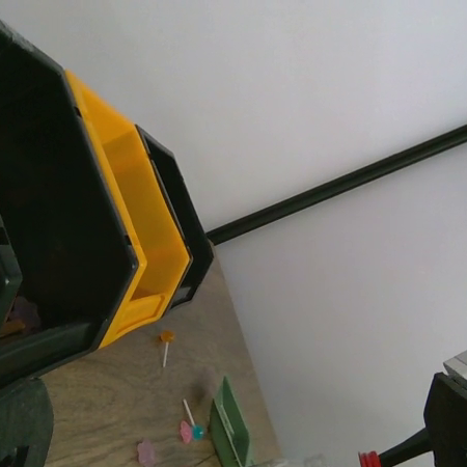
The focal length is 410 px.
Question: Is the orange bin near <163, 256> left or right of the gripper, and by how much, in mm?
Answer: That's 67 millimetres to the left.

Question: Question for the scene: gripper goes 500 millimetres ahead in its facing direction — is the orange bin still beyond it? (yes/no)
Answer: no

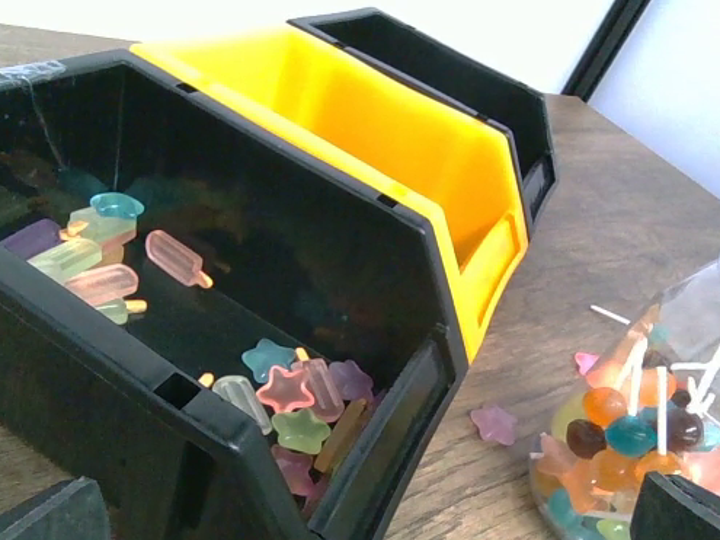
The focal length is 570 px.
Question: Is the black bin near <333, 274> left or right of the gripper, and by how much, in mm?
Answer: That's 13 millimetres to the left.

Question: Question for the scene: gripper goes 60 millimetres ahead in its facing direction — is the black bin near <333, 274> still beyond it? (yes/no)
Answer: yes

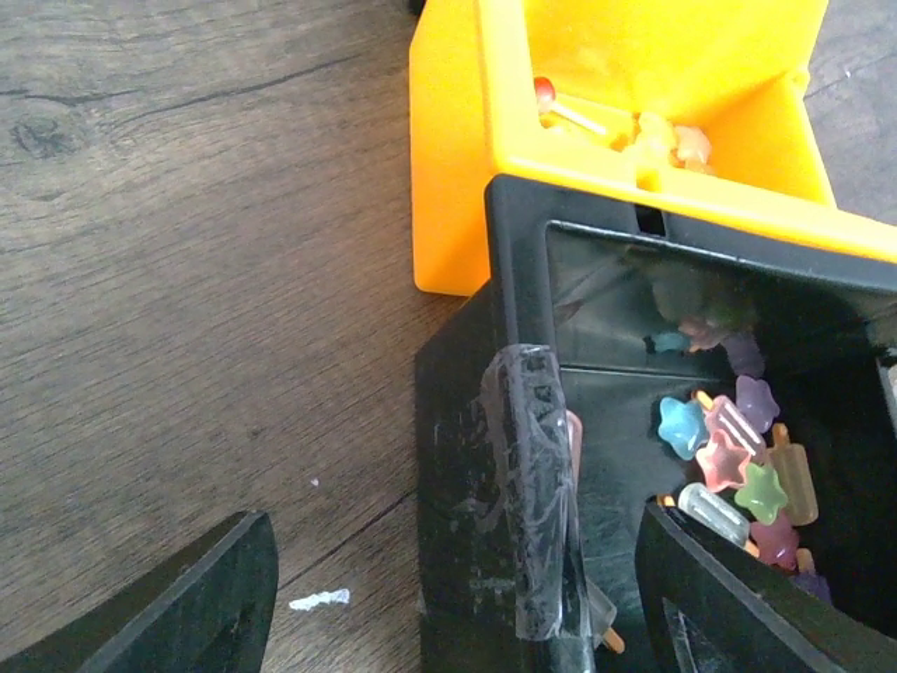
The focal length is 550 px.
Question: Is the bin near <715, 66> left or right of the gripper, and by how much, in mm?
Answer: That's 106 millimetres to the right.

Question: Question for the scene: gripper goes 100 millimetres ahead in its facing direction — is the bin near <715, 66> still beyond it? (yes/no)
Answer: yes

